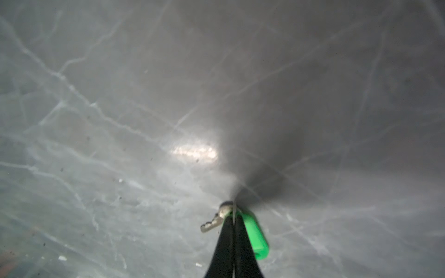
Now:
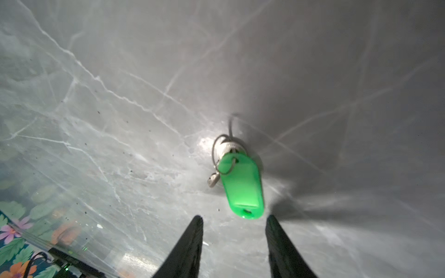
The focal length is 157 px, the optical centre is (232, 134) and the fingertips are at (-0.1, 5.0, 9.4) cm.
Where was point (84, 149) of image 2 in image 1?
[58, 174]
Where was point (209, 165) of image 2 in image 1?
[215, 192]
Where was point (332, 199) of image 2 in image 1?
[323, 218]
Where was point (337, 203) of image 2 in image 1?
[327, 221]
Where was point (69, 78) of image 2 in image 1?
[53, 101]
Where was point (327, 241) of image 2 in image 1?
[316, 252]
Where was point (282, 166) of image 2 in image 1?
[284, 193]
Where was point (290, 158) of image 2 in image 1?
[293, 186]
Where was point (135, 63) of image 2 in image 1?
[144, 96]
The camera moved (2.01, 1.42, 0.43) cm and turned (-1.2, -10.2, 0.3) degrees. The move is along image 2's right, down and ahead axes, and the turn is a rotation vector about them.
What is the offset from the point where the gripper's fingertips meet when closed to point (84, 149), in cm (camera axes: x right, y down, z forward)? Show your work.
Same point in image 1: (58, 174)
Lens distortion: small
Corrected for the turn = (58, 174) rotated by (1.2, 10.2, -0.3) degrees = (111, 165)
Disparity in x = 111 - 84 = 27 px
Pixels from centre = 111 - 232 = -121 px
Depth = (focal length · move right - pixels from centre · move ahead) / disparity = (157 · 2.01 - (-121) · 0.43) / 27 = (315.57 - (-52.03)) / 27 = 367.6 / 27 = 13.6 cm
Right of the camera ≈ -13.0 cm
Down from the camera ≈ 1.2 cm
Offset = (right, down, depth) - fingertips = (-13.0, 1.2, 13.6) - (-0.1, 5.0, 9.4) = (-12.9, -3.8, 4.2) cm
Between the fingers? no
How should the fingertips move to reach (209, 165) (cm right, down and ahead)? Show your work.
Same point in image 1: (215, 192)
Lens distortion: small
Corrected for the turn = (215, 192) rotated by (1.2, 10.2, -0.3) degrees = (243, 188)
Disparity in x = 243 - 209 = 34 px
Pixels from centre = 243 - 232 = 11 px
Depth = (focal length · move right - pixels from centre · move ahead) / disparity = (157 · 2.01 - 11 · 0.43) / 34 = (315.57 - 4.73) / 34 = 310.84 / 34 = 9.1 cm
Right of the camera = (x - centre x) · depth / focal length = (209 - 232) · 9.1 / 157 = -1.3 cm
Down from the camera = (y - centre y) · depth / focal length = (165 - 134) · 9.1 / 157 = 1.8 cm
Offset = (right, down, depth) - fingertips = (-1.3, 1.8, 9.1) - (-0.1, 5.0, 9.4) = (-1.2, -3.2, -0.3) cm
Between the fingers? no
